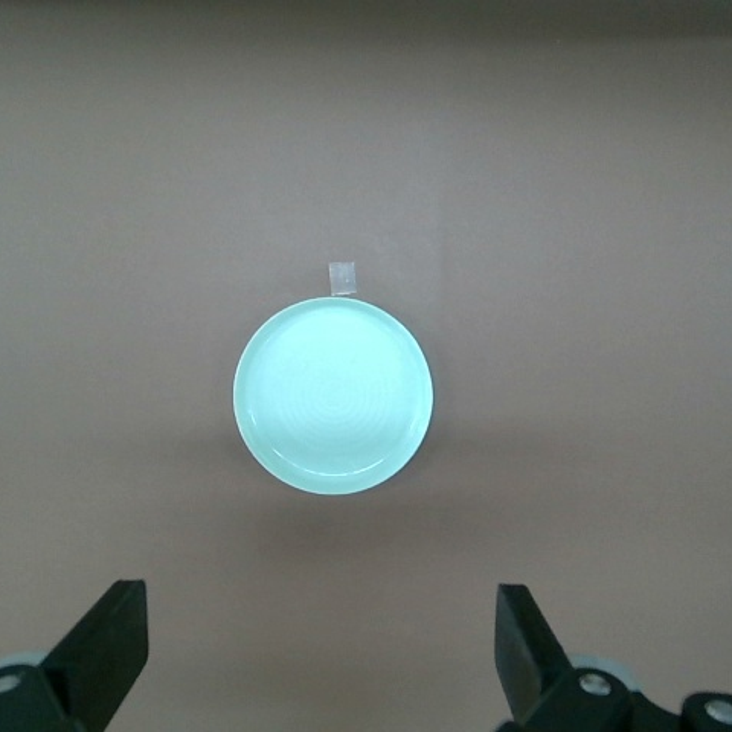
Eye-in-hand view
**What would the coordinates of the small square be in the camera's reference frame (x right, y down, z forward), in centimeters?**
(-1.8, -9.7, 56.1)

